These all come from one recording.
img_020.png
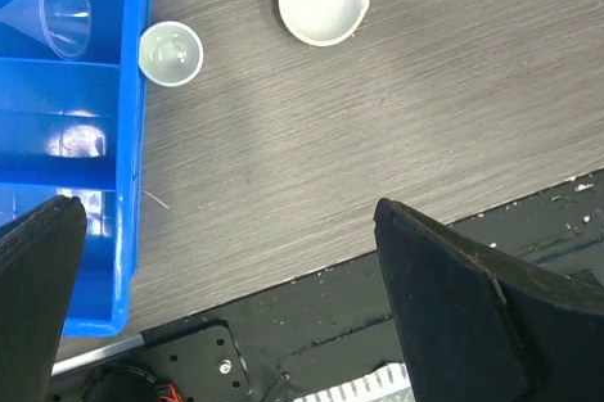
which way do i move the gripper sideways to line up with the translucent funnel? left
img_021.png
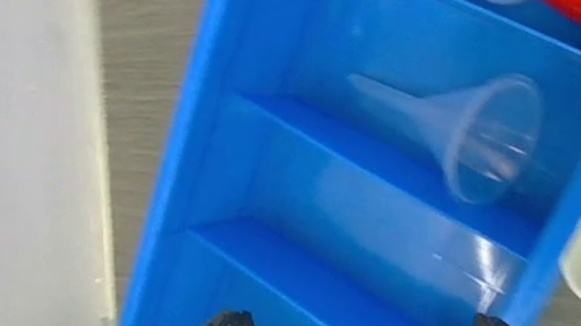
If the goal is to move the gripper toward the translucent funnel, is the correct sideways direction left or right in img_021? right
